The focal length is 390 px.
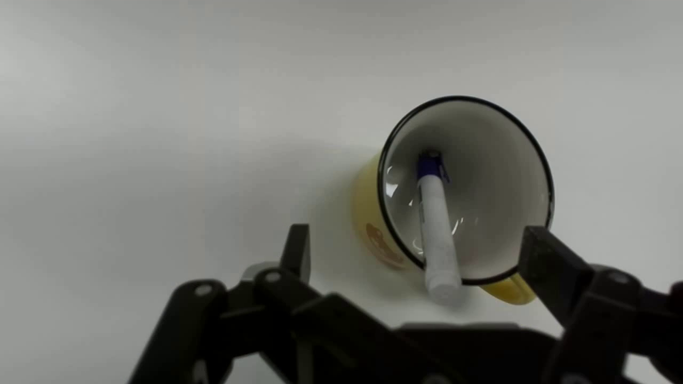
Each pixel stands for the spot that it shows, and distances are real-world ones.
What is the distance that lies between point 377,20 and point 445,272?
0.209m

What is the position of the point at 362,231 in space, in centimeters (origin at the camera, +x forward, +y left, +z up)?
(25.1, -1.2, -2.4)

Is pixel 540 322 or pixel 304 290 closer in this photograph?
pixel 304 290

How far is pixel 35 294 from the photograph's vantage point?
22.3 centimetres

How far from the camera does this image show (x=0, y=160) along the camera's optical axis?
0.755 ft

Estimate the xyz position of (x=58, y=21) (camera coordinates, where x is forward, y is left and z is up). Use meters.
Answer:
(0.248, 0.180, 0.110)

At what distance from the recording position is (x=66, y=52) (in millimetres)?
246

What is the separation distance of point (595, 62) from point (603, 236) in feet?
0.472

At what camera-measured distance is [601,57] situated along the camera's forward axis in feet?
1.070

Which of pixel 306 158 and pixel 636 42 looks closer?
pixel 306 158

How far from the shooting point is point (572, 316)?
92 mm

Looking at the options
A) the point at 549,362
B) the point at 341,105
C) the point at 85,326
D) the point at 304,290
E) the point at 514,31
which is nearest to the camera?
the point at 549,362

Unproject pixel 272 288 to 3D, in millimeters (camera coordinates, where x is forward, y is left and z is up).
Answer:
(110, 20, -27)

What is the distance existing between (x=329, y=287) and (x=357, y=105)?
5.01 inches

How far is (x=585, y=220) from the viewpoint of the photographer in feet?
0.983

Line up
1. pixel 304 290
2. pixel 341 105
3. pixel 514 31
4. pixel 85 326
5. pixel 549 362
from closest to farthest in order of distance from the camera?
pixel 549 362
pixel 304 290
pixel 85 326
pixel 341 105
pixel 514 31

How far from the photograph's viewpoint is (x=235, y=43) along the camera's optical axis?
0.268 meters

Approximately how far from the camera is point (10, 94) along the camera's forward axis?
0.237 meters

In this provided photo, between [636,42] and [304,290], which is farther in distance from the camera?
[636,42]

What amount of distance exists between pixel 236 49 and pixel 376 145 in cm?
11.7

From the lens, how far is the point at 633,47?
1.095 ft

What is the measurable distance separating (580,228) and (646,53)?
0.559ft

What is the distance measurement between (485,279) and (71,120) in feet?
0.835
